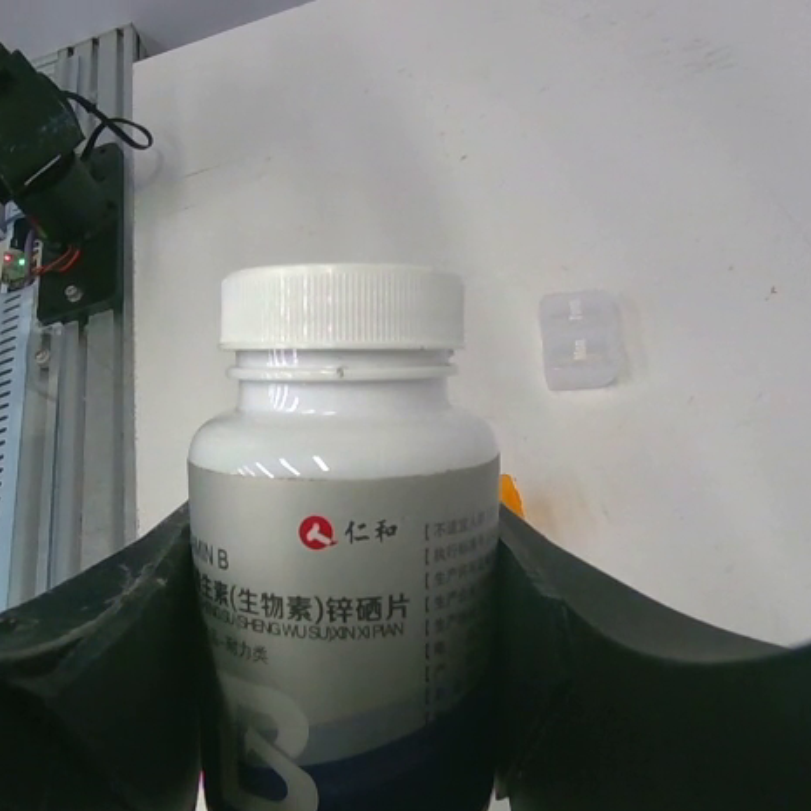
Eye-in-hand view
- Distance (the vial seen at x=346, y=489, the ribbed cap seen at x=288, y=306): 3 centimeters
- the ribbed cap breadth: 1 centimeter
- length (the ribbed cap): 4 centimeters
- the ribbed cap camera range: 9 centimeters
